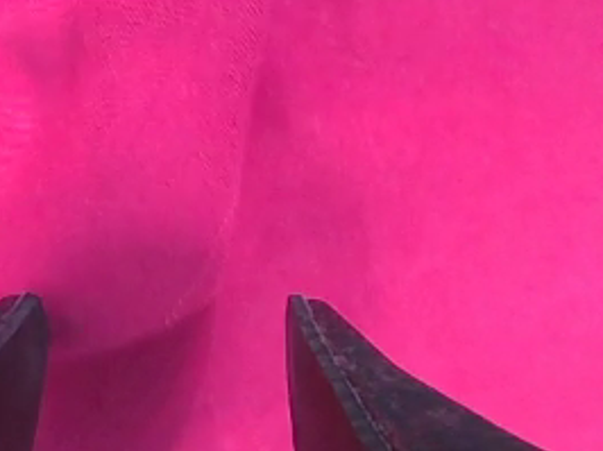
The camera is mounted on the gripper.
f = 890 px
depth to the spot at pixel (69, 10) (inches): 6.0
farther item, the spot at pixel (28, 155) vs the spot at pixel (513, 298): spot at pixel (513, 298)
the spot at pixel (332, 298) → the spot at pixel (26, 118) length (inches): 2.9
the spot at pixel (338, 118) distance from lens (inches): 7.2
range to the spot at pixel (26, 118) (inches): 6.2
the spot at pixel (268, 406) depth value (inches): 7.4
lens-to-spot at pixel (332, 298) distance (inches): 7.5
